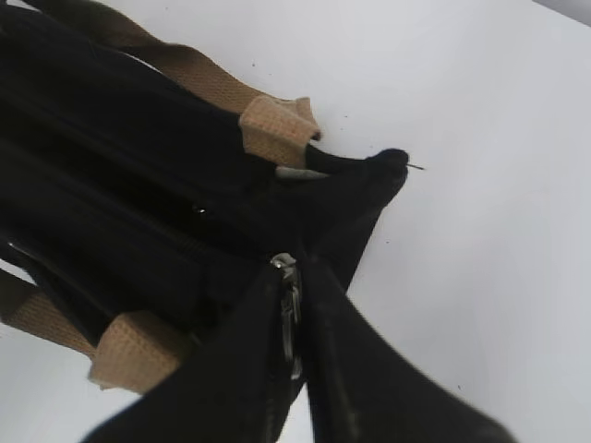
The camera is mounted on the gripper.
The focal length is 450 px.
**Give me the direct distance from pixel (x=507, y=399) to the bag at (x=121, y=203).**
0.292 metres

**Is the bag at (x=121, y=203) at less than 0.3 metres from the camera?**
yes

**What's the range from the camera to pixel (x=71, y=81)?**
0.172 metres

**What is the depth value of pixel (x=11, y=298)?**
0.243 metres

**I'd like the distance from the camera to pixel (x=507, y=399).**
0.313 metres

